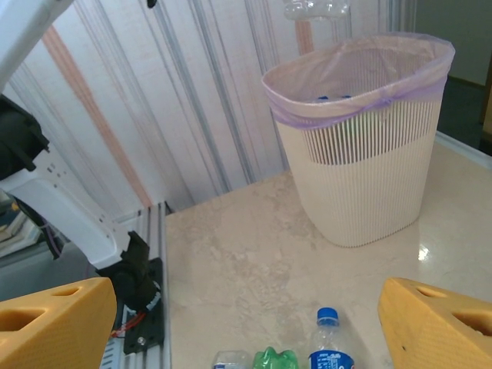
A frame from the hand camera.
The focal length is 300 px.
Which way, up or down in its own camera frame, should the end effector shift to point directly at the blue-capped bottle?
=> down
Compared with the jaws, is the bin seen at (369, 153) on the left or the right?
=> right
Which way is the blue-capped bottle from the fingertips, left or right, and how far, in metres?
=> right by 0.11
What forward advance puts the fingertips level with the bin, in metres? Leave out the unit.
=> 0.34
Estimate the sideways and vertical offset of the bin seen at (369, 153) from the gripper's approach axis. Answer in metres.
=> right by 0.17 / down by 0.08
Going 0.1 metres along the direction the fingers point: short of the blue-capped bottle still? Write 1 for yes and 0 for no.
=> 1
